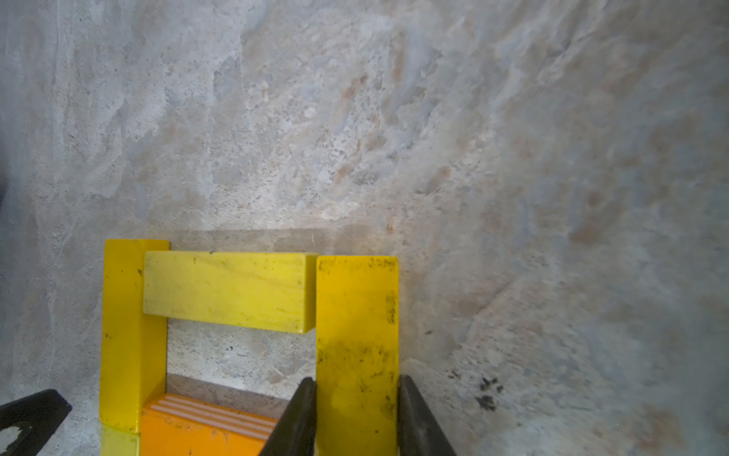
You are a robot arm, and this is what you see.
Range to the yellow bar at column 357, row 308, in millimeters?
Approximately 87 millimeters
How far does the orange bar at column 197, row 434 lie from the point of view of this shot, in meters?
Approximately 0.116 meters
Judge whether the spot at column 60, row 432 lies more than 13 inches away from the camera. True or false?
False
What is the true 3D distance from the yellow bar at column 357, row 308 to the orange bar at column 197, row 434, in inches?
Approximately 3.9 inches
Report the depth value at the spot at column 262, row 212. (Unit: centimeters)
Approximately 12.7 centimeters
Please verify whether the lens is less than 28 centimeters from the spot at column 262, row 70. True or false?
True
